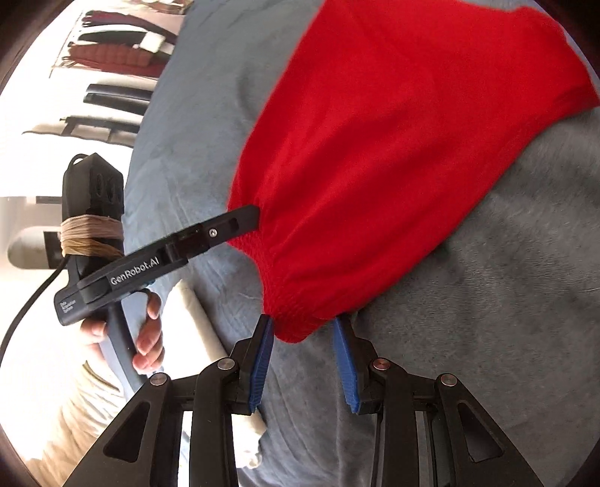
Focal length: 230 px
How far is the thick elastic waistband @ x=300, y=299 from where the picture was taken? Tell me briefly.
Answer: It's roughly 4.5 inches from the lens.
From the viewpoint of this shot, is the spot at pixel x=289, y=227 under 3 inches away?
Answer: no
does the spot at pixel x=199, y=111 sit closer to the lens than the spot at pixel x=368, y=314 does
Answer: no
Say the depth of the spot at pixel x=443, y=341. Tell me briefly.
Answer: Maybe 3.2 inches.
which one closer to camera, the spot at pixel x=199, y=292 or the spot at pixel x=429, y=371? Tell me briefly.
Answer: the spot at pixel x=429, y=371
Tell me the distance from the viewpoint to the spot at pixel x=310, y=415. Tell me briefly.
Answer: The depth is 5.2 inches.
Give me the direct distance from the spot at pixel x=199, y=111 to the thick elastic waistband @ x=300, y=299. Tell me briefly.
Answer: approx 13.4 inches
